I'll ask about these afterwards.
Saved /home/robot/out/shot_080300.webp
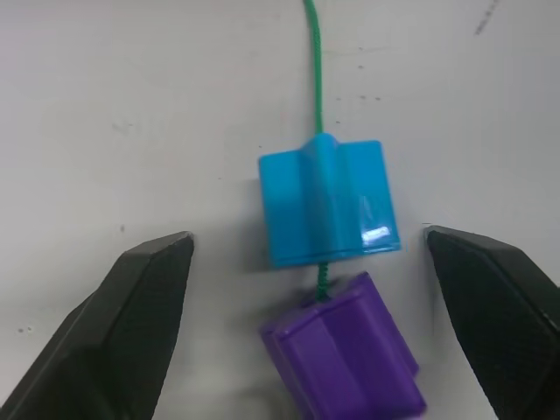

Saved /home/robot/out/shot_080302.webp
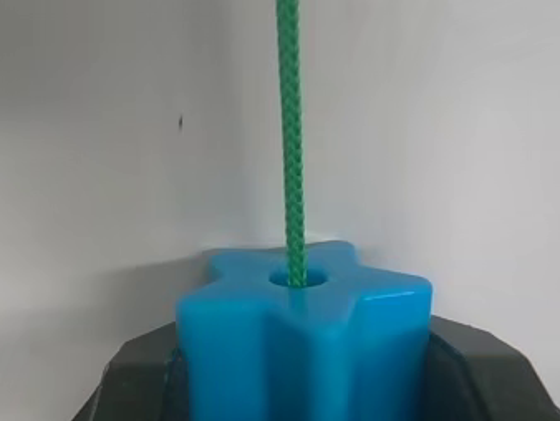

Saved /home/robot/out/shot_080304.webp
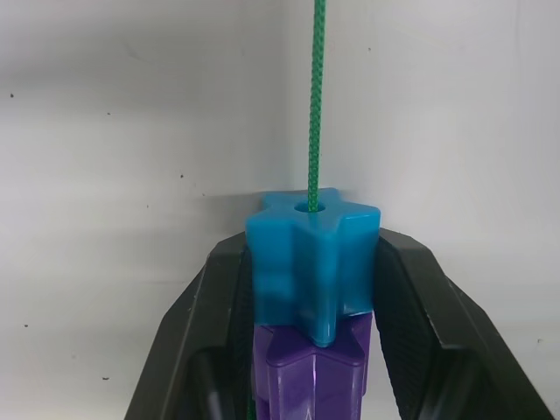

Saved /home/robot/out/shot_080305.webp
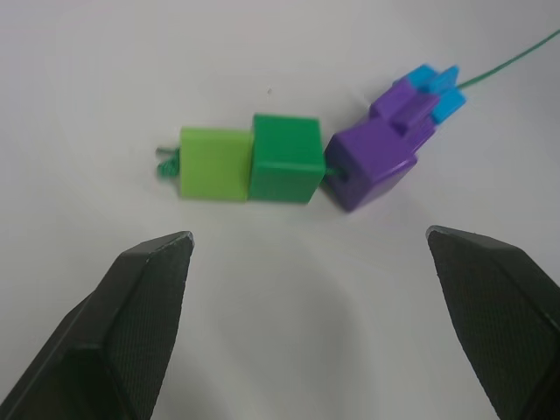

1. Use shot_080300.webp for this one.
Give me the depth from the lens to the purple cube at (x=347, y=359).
About 3.0 inches.
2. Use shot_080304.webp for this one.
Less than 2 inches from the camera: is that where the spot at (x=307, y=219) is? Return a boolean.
False
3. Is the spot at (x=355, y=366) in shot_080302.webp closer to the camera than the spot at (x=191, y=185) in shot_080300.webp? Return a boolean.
True
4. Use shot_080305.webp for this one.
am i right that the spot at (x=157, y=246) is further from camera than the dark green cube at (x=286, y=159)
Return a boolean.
False
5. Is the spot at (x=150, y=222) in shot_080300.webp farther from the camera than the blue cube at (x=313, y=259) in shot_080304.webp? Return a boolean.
True
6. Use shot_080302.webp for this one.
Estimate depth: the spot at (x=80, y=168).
About 3.9 inches.
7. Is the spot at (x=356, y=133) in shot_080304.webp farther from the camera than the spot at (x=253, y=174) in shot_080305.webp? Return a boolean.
False
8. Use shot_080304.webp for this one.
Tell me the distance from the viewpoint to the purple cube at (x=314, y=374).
About 3.3 inches.
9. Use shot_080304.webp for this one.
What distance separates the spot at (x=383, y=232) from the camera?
About 3.5 inches.
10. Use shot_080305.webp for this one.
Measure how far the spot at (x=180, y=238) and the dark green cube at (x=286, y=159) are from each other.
About 2.6 inches.
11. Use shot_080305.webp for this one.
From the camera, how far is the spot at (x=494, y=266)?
About 2.8 inches.
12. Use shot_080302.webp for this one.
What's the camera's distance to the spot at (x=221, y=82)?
About 3.8 inches.
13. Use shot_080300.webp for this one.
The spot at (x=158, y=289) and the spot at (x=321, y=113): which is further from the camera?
The spot at (x=321, y=113).
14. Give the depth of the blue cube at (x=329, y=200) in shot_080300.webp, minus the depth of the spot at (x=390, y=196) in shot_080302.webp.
-0.8 inches.
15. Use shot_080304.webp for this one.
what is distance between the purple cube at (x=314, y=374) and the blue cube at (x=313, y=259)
About 1.2 inches.
